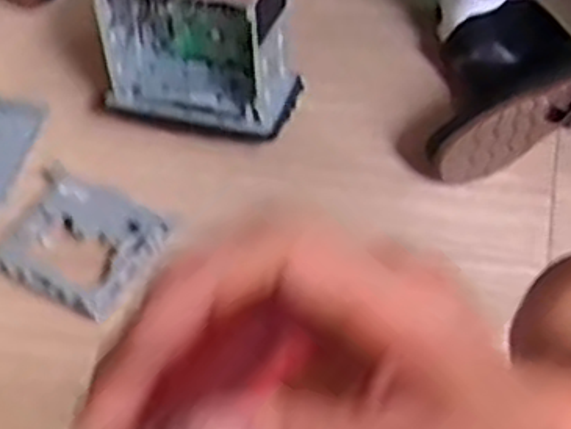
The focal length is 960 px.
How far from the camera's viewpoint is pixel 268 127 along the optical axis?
104.2cm

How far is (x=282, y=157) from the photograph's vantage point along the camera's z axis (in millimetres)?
1108

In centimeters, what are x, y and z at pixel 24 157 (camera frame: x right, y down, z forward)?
(-29.7, -6.3, 112.6)

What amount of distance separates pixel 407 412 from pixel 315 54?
3.011 ft

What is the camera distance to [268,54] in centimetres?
104.3

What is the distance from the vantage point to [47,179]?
1081mm

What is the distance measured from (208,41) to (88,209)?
0.230m

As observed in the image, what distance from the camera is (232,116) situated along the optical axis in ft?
3.472

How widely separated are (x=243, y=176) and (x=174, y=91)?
0.120 metres

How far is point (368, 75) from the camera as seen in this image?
1115 millimetres

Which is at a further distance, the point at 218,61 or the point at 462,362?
the point at 218,61

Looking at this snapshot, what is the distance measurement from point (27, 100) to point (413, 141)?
456 mm

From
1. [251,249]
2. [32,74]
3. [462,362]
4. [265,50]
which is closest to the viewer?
[251,249]

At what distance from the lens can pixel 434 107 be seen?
110.1cm

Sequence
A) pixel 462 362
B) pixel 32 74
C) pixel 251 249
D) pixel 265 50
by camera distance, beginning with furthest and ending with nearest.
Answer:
pixel 32 74 → pixel 265 50 → pixel 462 362 → pixel 251 249

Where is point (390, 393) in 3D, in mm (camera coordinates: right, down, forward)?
(27, 46, 243)

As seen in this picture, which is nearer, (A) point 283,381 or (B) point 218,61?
(A) point 283,381

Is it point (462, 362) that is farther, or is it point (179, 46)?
point (179, 46)

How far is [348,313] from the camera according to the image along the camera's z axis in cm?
23.5

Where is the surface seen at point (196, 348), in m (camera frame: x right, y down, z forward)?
(-0.021, 0.032, 0.229)

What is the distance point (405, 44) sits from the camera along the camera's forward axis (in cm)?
115.0

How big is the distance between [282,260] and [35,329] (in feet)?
2.586

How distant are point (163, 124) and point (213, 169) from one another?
0.075 m
